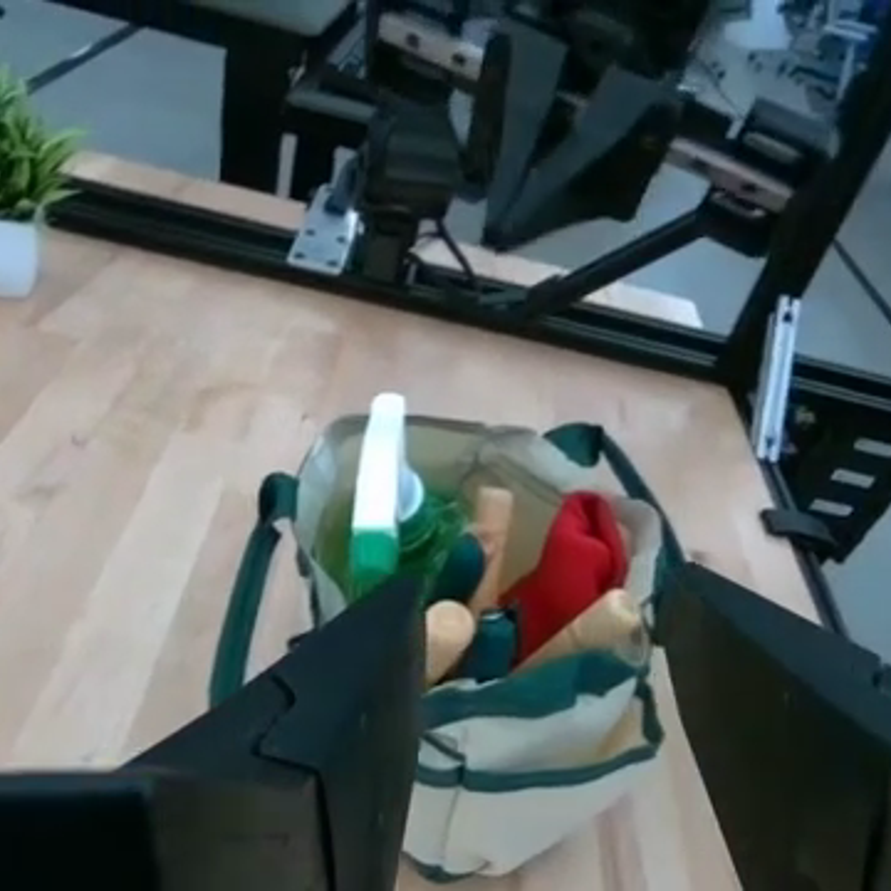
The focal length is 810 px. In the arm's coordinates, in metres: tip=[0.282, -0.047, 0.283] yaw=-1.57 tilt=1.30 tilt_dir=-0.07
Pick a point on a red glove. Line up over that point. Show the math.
Red glove: pixel (580, 558)
Going straight down, the gripper lands: below the picture
Offset right in the picture ≈ 0.080 m
Offset up in the picture ≈ 0.177 m
Picture right, in the arm's axes = (cos(yaw), sin(yaw)) = (cos(-1.57), sin(-1.57)) = (0.001, -1.000)
Picture up, in the arm's axes = (-sin(yaw), cos(yaw)) = (1.000, 0.001)
Move = offset right × picture right + offset up × picture up = 0.080 × (0.001, -1.000) + 0.177 × (1.000, 0.001) = (0.177, -0.080) m
Target = tip + move = (0.282, -0.047) + (0.177, -0.080) = (0.459, -0.127) m
Distance to move = √(0.177² + (-0.080)²) = 0.194 m
Lined up before moving (within 0.02 m)? 0.194 ≥ 0.02, so no
